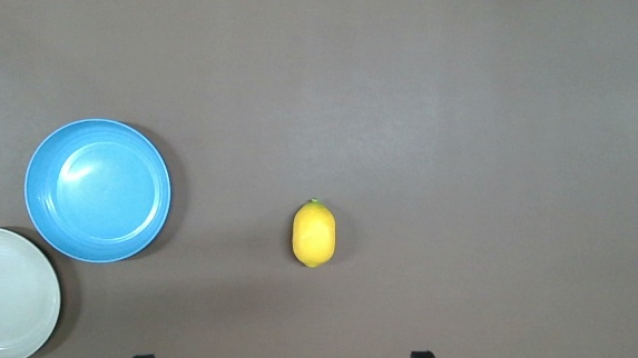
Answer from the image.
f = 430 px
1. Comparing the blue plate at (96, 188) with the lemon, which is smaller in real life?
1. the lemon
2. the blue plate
1.
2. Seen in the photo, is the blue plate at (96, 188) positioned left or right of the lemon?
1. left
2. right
1.
